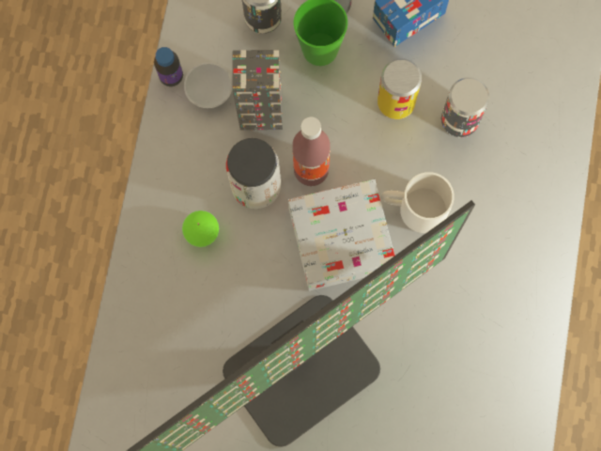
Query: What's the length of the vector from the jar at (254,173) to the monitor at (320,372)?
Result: 0.34 m.
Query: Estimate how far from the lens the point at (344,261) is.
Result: 1.81 m.
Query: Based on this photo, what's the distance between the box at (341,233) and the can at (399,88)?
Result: 0.25 m.
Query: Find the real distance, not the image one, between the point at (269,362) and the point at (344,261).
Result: 0.40 m.
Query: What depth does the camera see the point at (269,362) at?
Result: 1.44 m.
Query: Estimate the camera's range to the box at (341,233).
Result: 1.82 m.
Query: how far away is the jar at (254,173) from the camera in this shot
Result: 1.76 m.
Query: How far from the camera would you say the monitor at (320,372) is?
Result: 1.83 m.
